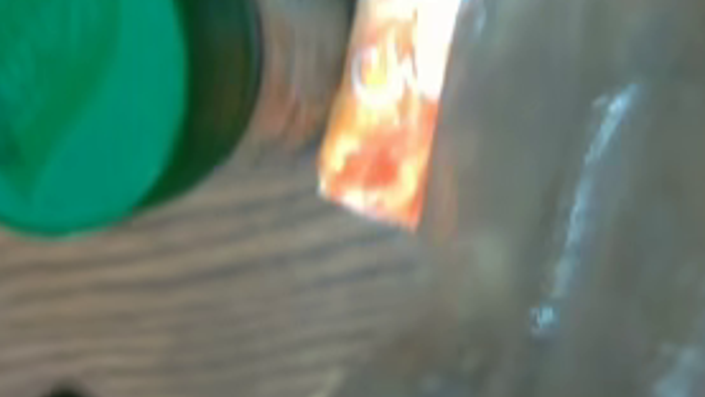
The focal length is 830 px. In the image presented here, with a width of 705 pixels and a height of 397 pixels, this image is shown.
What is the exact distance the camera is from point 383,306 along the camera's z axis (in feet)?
0.726

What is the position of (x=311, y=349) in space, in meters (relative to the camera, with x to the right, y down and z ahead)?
(-0.011, 0.041, 0.233)

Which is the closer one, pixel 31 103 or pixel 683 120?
pixel 31 103

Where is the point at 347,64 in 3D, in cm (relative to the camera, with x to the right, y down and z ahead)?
(-0.1, -3.0, 18.4)

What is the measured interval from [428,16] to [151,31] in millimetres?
64

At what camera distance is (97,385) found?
0.872ft

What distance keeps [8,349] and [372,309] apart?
131 millimetres

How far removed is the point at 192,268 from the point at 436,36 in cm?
10.9

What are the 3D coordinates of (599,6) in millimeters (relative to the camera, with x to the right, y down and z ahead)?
(55, -43, 179)

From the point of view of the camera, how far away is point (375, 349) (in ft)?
0.739

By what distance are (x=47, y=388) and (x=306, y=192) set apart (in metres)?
0.119

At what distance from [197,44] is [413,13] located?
58 millimetres

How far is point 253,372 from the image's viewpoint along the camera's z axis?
0.242 m

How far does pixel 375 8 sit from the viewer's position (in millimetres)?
176

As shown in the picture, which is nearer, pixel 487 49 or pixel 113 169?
pixel 113 169

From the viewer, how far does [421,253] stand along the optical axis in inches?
8.38

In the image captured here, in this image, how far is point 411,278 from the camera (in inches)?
8.51

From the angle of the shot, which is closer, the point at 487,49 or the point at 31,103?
the point at 31,103

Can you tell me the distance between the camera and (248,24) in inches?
5.61

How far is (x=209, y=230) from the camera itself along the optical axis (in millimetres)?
236

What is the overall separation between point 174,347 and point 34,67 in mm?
128
